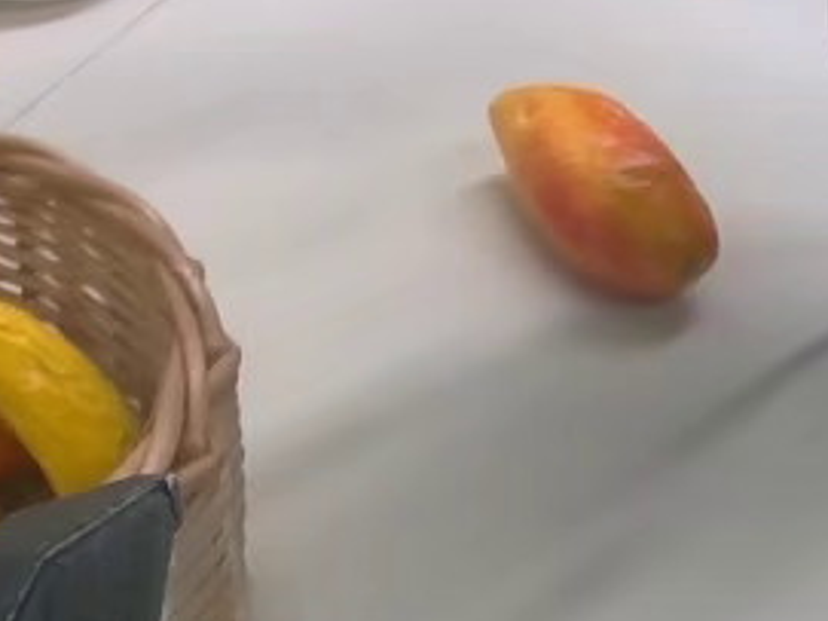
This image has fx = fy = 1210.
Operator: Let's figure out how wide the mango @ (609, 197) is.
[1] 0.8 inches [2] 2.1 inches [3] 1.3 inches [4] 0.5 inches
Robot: [2] 2.1 inches
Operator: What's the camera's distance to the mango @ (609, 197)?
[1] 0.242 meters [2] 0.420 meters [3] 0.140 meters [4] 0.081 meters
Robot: [2] 0.420 meters
